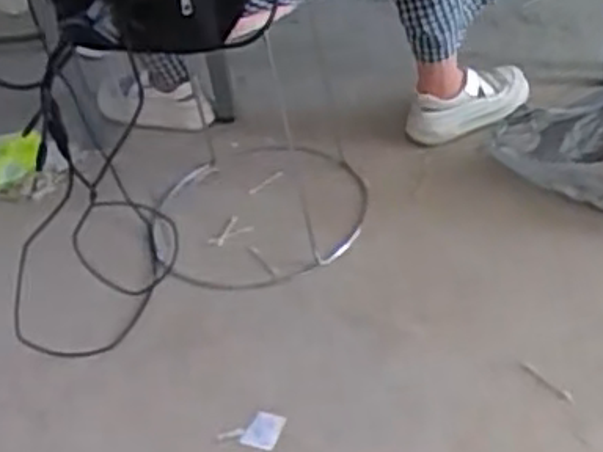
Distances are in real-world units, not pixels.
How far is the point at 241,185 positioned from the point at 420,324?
475 mm

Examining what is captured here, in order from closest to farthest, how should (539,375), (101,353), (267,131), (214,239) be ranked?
(539,375), (101,353), (214,239), (267,131)

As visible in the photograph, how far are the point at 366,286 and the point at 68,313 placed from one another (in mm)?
423

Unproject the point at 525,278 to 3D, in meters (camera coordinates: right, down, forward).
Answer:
(0.314, 0.075, 1.239)

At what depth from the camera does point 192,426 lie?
1.17 metres

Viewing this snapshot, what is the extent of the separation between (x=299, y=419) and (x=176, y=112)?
709 millimetres

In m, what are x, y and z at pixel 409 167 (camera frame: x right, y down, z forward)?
(0.186, -0.102, 1.540)

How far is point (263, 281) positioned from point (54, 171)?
497mm

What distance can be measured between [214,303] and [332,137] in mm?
426

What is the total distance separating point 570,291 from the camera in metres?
1.22

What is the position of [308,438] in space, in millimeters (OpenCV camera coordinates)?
(11, 263, 1142)

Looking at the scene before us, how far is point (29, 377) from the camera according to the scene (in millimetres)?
1276

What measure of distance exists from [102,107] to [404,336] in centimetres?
76.0

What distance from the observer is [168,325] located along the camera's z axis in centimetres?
130.1

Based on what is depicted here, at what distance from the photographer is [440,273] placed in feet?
4.15

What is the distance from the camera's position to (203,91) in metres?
1.64

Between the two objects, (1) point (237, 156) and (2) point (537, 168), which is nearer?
(2) point (537, 168)

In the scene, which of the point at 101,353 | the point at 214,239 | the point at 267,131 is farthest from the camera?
the point at 267,131

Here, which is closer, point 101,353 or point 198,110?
point 101,353

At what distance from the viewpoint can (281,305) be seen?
132.0 cm

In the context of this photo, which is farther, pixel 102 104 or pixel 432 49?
pixel 102 104

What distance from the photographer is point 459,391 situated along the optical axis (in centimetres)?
112.8

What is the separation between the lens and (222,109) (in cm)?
166.2
